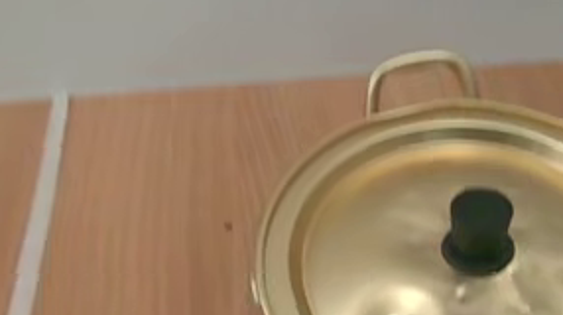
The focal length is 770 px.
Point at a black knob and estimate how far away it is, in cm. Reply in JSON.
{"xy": [479, 243], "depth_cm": 28.1}
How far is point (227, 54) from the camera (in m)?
0.467
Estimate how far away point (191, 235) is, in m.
0.410
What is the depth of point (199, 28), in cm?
45.1
